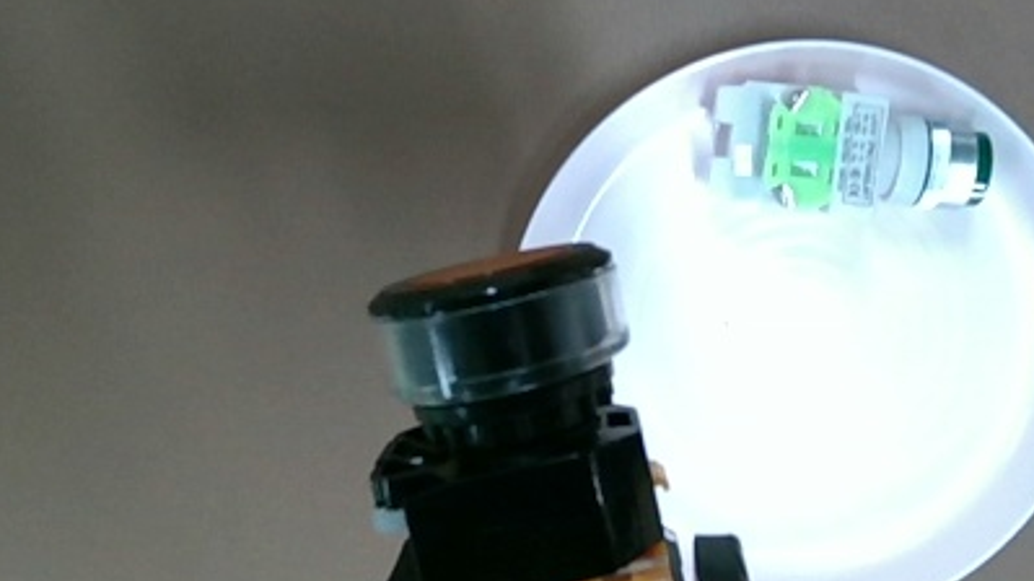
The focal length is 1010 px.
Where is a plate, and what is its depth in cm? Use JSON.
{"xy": [859, 385], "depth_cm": 32.5}
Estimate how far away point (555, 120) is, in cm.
31.6
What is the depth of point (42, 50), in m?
0.308
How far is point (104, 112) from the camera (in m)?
0.311
